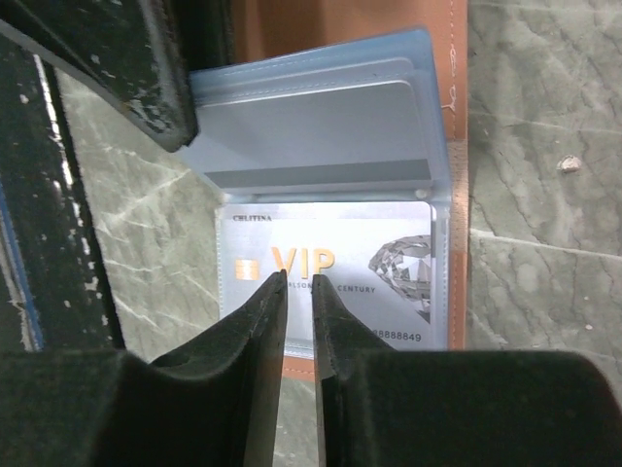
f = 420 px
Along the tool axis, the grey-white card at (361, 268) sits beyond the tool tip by one centimetre.
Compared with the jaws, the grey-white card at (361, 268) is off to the right.
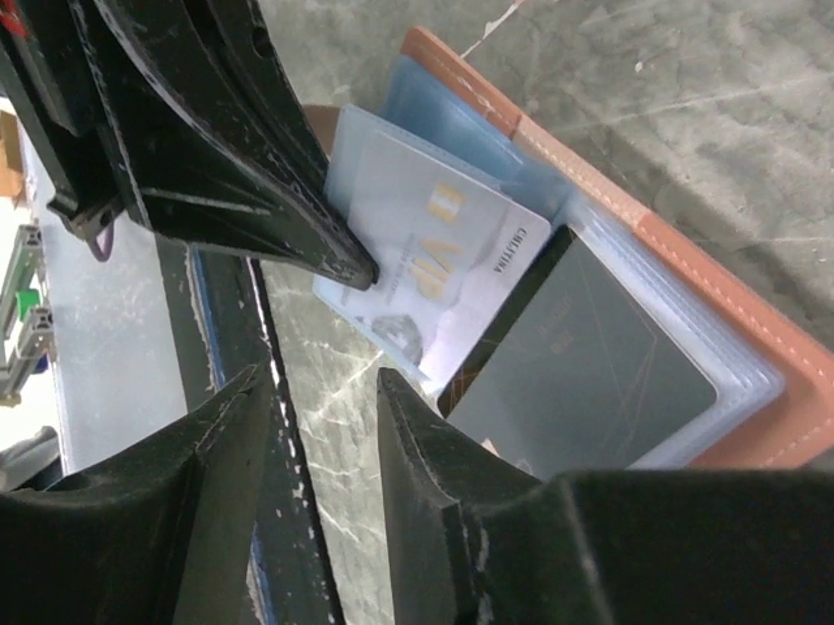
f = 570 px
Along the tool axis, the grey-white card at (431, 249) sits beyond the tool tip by four centimetres.
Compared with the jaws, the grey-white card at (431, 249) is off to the right.
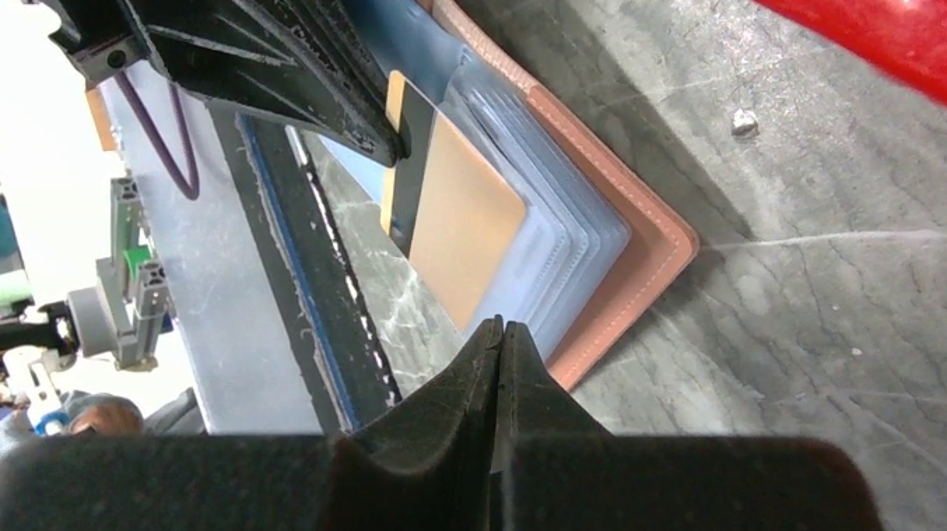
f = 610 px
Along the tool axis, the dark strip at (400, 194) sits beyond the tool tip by seven centimetres.
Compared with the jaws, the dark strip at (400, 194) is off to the left.
